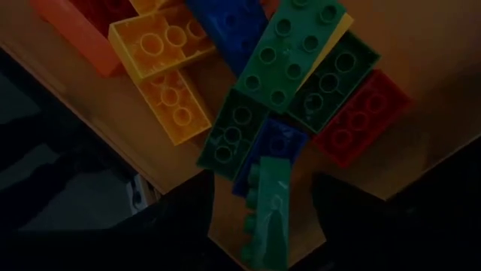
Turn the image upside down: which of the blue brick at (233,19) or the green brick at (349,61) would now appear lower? the blue brick
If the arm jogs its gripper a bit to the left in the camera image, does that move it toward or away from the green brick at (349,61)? away from
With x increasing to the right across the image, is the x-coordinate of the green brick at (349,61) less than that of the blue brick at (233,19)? no
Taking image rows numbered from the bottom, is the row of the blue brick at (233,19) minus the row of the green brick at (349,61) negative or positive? positive
